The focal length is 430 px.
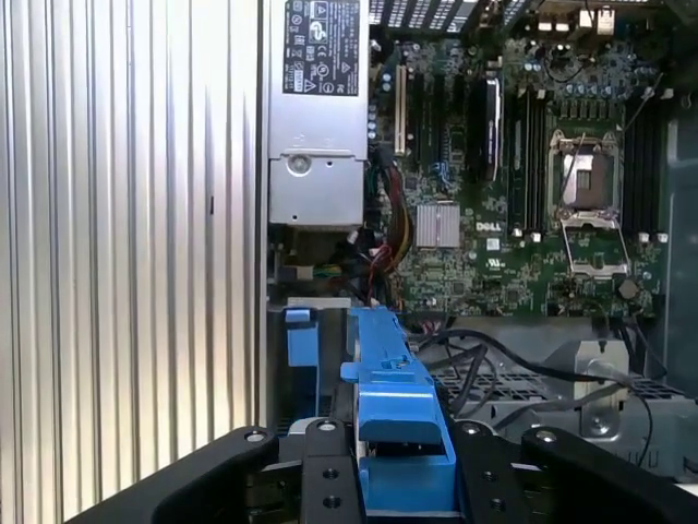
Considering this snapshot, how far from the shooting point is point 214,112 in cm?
44.4

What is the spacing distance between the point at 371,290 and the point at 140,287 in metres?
0.243

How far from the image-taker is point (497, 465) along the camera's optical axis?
89 millimetres

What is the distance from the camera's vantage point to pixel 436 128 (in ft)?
1.460

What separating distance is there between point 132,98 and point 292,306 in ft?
1.004

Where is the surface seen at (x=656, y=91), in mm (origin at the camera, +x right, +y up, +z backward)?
(324, 186, -449)

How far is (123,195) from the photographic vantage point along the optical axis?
0.445 meters

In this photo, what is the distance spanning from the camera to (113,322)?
0.447 m

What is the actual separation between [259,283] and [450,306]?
23.3cm

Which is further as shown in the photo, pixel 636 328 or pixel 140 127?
pixel 636 328

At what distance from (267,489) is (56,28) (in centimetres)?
53.0

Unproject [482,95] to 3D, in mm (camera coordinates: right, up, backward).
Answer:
(120, 155, -386)

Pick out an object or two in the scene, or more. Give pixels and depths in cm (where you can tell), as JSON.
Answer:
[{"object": "blue bracket", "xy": [392, 416], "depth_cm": 9.8}, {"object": "black cables", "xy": [473, 371]}, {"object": "silver power supply", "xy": [316, 109], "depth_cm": 29.1}, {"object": "green motherboard", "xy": [524, 176], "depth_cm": 44.7}]

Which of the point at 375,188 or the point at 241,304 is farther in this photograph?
the point at 241,304

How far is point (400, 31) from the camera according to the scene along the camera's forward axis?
432mm

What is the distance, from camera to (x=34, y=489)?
433 mm

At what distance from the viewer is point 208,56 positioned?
0.442 metres
